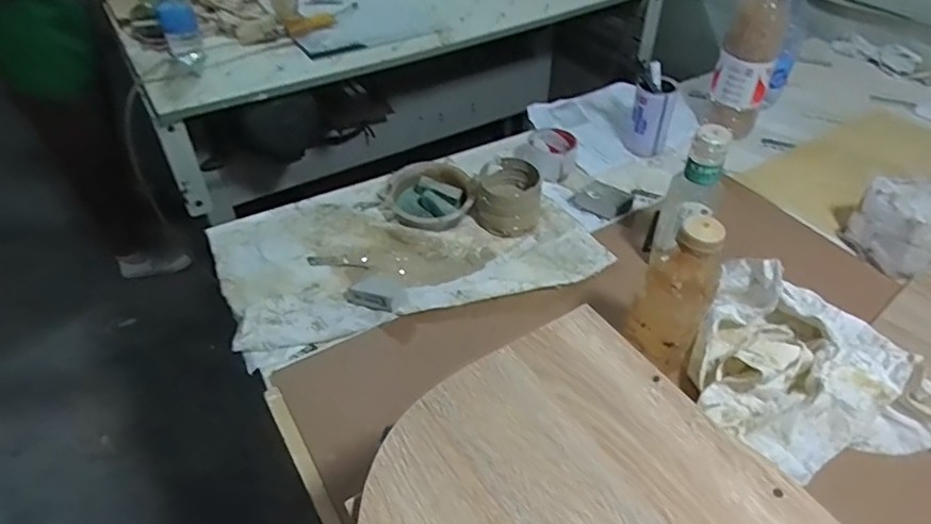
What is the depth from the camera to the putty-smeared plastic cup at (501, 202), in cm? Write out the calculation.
Edges: (506, 157), (506, 237)
Actual span across the view: about 11.7 cm
Span in pixels = 237 - 157 = 80 px
Focal length: about 610 px
Distance from the camera = focal length * actual span / span in pixels = 610 * 11.7 / 80 = 89.2 cm
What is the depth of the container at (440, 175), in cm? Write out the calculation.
Edges: (384, 197), (475, 196)
Actual span across the view: about 13.5 cm
Span in pixels = sqrt((475 - 384)^2 + (197 - 196)^2) = 91 px
Distance from the camera = focal length * actual span / span in pixels = 610 * 13.5 / 91 = 90.5 cm
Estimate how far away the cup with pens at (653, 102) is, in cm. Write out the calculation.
Edges: (660, 62), (636, 155)
Actual span across the view: about 15.9 cm
Span in pixels = sqrt((660 - 636)^2 + (155 - 62)^2) = 96 px
Distance from the camera = focal length * actual span / span in pixels = 610 * 15.9 / 96 = 101.0 cm
